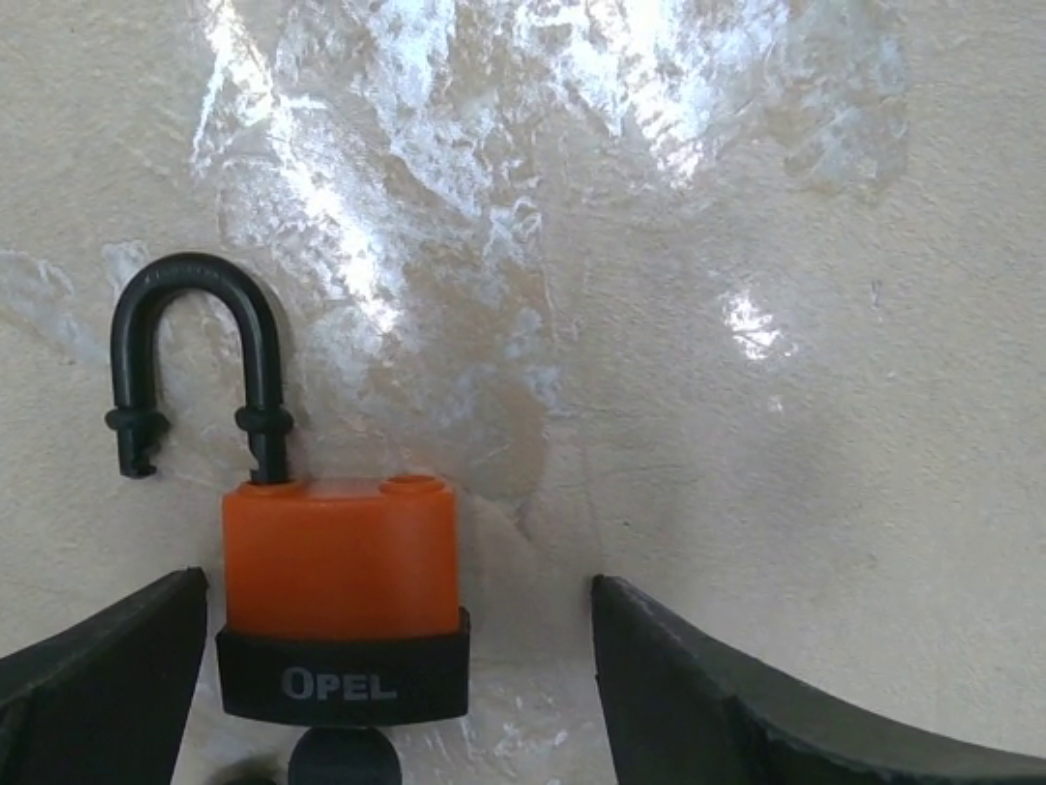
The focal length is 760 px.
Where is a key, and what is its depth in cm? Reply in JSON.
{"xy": [343, 768], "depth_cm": 14.4}
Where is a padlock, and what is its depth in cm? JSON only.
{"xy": [347, 623], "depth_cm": 13.1}
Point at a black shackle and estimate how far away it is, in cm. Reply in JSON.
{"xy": [171, 275], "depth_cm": 13.3}
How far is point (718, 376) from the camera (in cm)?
14.1
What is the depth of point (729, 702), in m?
0.085
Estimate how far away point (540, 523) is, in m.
0.149
